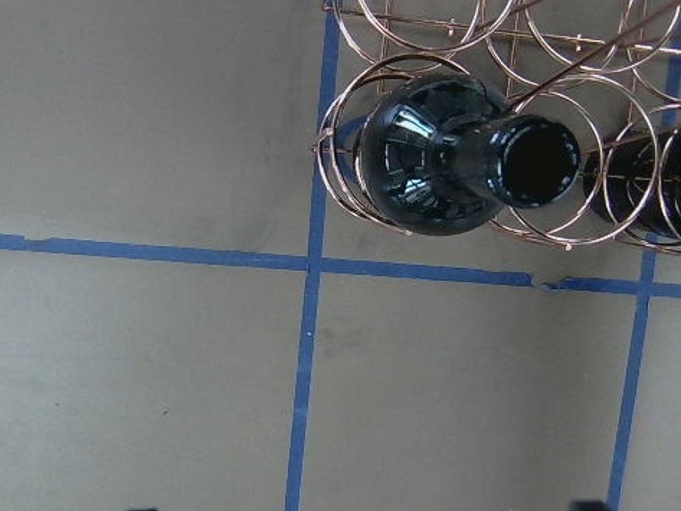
how far away is point (x=274, y=282) from the camera in this shot 450 millimetres
depth from camera for point (x=612, y=48) 455 millimetres
I'd like the distance from the camera to point (x=360, y=278). 457 millimetres
